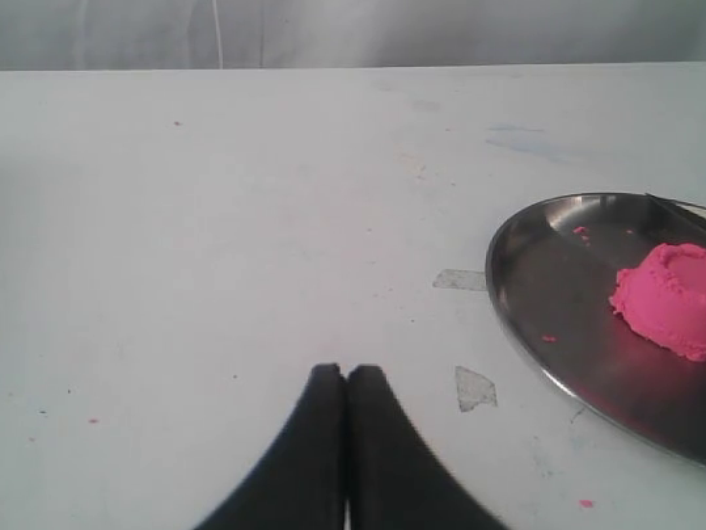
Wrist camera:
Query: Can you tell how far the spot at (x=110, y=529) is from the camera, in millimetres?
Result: Approximately 264 mm.
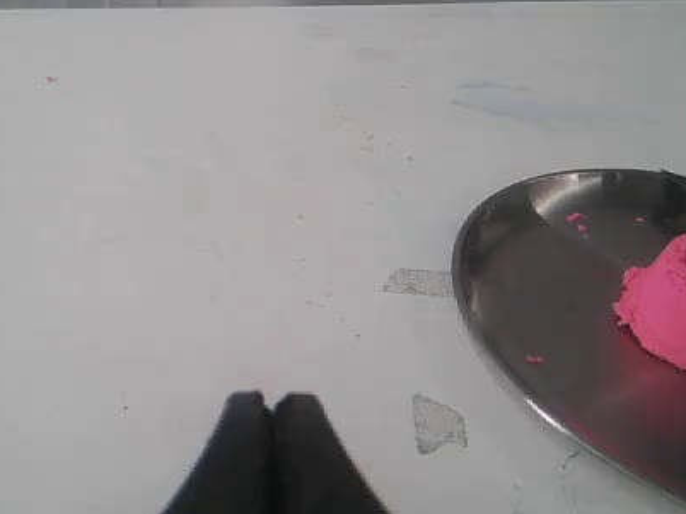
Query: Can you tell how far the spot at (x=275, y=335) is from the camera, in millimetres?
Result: Approximately 378 mm.
